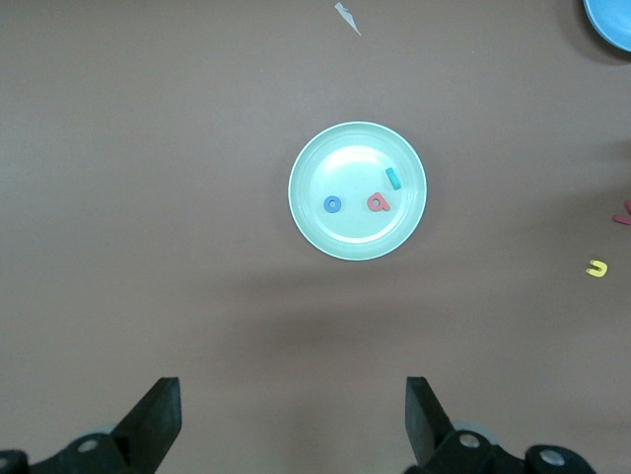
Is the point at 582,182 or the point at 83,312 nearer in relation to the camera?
the point at 582,182

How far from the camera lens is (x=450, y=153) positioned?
0.560 m

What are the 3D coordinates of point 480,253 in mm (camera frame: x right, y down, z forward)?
(247, 18, 580)

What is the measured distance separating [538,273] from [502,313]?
0.271ft

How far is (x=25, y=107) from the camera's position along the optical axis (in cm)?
56.3

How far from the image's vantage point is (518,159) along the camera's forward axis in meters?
0.559

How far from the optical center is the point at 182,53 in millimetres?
546

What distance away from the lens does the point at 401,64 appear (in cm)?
54.3

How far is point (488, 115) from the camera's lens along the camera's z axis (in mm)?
550

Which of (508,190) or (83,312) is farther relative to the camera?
(83,312)

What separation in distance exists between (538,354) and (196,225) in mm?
573

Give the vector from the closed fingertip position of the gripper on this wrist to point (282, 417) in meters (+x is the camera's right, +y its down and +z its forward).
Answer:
(-0.049, 0.227, 0.463)

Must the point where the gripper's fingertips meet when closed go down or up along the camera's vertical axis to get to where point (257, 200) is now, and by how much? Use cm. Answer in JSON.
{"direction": "up", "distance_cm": 12.3}

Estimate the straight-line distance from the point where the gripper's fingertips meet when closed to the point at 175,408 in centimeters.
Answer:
4.8

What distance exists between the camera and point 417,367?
1.997ft

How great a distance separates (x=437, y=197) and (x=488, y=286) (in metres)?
0.162

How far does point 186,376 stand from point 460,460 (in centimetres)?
60.4

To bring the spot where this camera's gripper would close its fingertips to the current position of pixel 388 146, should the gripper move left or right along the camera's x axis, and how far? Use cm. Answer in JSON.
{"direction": "right", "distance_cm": 11.1}

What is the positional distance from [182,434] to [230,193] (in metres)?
0.411

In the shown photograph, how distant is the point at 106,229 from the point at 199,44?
0.309 meters

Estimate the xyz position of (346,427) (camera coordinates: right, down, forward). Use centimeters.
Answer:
(4.6, 30.6, 62.7)

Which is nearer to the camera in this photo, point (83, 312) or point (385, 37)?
point (385, 37)

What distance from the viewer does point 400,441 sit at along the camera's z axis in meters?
0.629

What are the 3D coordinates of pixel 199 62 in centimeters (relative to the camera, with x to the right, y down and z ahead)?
(-17.2, -25.7, 54.8)

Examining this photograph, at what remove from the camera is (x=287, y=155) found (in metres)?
0.565
